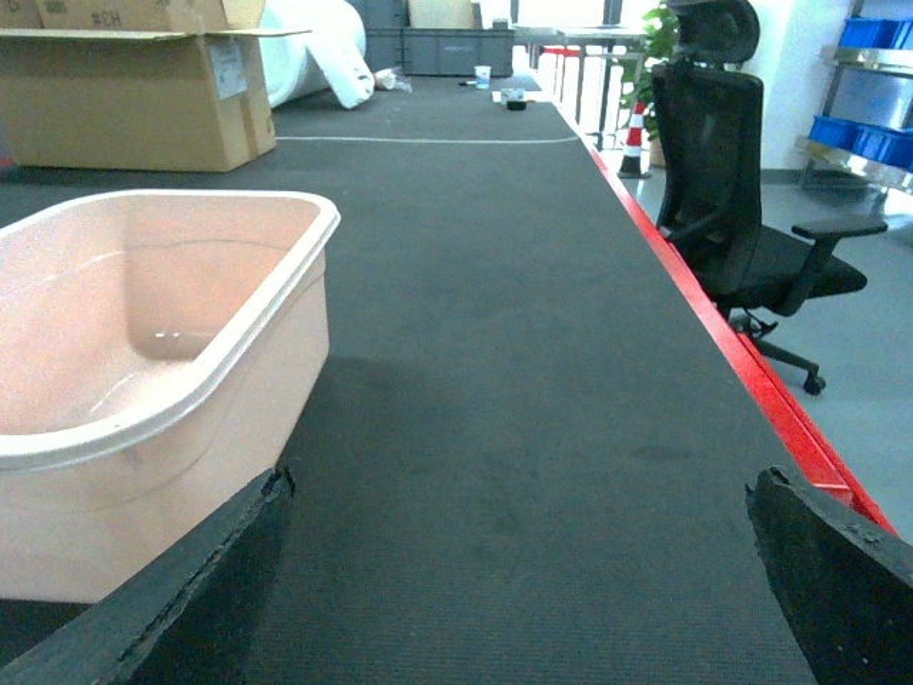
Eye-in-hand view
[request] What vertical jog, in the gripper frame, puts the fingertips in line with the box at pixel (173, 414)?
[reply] 70 mm down
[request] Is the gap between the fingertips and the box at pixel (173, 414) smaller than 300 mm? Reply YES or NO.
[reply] YES
